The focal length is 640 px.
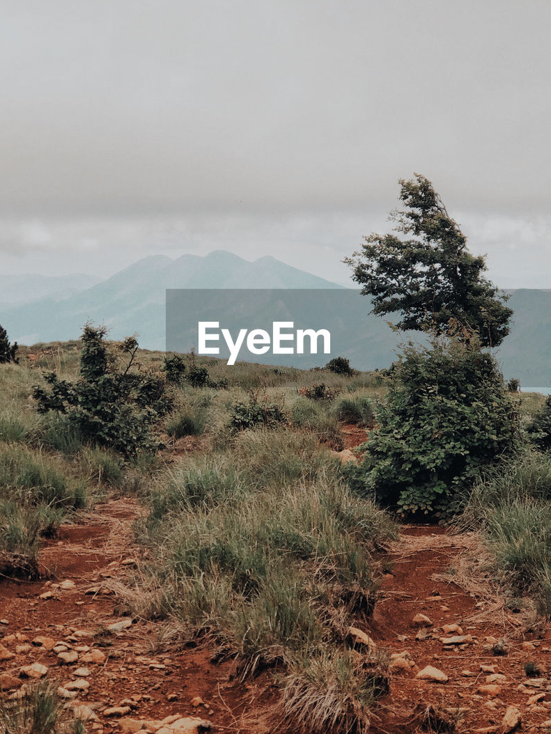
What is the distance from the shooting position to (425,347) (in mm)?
8182

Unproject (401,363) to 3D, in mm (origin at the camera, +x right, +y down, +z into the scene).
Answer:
(1588, -50, 8109)

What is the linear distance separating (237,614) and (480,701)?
1.36 m

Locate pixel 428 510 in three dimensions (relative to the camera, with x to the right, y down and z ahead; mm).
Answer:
(1672, 1574, 7136)

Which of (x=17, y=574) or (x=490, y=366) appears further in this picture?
(x=490, y=366)

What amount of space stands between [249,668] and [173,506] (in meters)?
3.07

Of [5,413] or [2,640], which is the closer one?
[2,640]

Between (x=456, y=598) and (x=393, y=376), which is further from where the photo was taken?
(x=393, y=376)

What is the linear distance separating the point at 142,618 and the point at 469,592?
8.14 ft

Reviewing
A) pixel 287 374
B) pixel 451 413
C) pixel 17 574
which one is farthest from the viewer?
pixel 287 374

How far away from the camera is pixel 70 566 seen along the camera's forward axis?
5452mm

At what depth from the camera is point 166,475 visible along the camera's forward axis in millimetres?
7748

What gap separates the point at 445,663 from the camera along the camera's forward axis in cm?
394

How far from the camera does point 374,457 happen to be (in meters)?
7.63

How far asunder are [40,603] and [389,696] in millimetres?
2582

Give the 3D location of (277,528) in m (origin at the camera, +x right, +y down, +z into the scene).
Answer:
(0.02, 1.26, 5.09)

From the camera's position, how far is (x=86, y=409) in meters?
9.72

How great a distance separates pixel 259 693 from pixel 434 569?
8.88ft

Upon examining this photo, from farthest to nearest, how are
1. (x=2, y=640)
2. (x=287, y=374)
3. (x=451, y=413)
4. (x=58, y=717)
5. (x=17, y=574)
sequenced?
(x=287, y=374) > (x=451, y=413) > (x=17, y=574) > (x=2, y=640) > (x=58, y=717)

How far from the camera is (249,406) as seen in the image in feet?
37.4

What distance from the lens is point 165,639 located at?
13.0 ft

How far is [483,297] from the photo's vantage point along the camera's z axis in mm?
28450

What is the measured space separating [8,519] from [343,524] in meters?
2.88
